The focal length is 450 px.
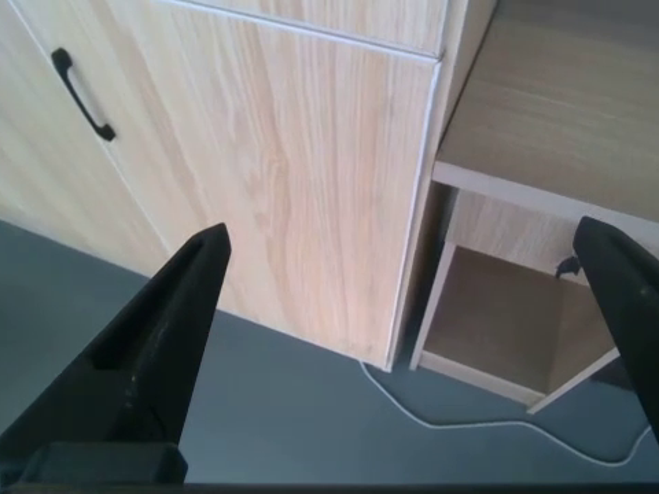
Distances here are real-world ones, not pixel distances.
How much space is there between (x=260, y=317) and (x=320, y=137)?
1.991ft

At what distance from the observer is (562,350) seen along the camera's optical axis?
82.9cm

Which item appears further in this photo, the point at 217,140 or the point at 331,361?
the point at 331,361

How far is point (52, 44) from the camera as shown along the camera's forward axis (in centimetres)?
50.5

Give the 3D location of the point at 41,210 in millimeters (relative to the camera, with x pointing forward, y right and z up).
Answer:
(1011, -617, 78)

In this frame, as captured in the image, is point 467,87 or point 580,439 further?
point 580,439

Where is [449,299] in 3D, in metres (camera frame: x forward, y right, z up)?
(0.949, 0.260, -0.115)

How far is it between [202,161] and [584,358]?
66.5cm

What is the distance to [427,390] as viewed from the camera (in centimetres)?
96.9

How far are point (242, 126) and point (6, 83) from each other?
368 millimetres

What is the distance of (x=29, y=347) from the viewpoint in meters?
1.187

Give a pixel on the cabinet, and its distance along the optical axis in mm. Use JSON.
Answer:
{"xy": [317, 163], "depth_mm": 474}

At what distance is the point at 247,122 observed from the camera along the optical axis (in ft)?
1.539

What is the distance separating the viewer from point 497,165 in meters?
0.412

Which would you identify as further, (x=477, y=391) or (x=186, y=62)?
(x=477, y=391)

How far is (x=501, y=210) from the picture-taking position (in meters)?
0.449

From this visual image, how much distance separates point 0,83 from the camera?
2.030ft

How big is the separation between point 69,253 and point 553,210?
1.337 meters
